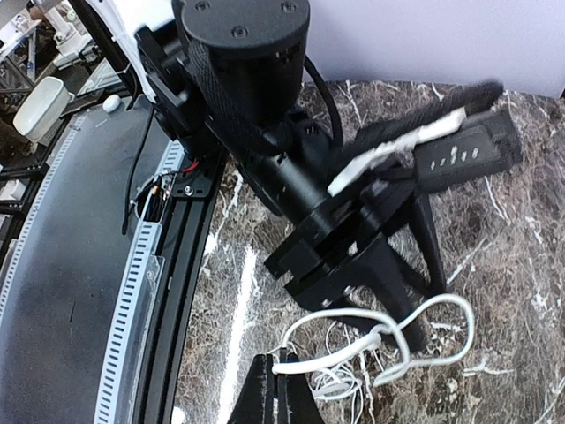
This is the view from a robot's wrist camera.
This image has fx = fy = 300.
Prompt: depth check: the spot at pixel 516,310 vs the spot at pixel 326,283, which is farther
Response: The spot at pixel 516,310

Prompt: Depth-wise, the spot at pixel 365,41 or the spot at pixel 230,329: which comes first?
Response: The spot at pixel 230,329

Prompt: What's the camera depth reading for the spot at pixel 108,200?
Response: 494 millimeters

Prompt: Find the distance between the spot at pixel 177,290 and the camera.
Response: 389 millimeters

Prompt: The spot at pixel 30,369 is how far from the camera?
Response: 362 millimeters

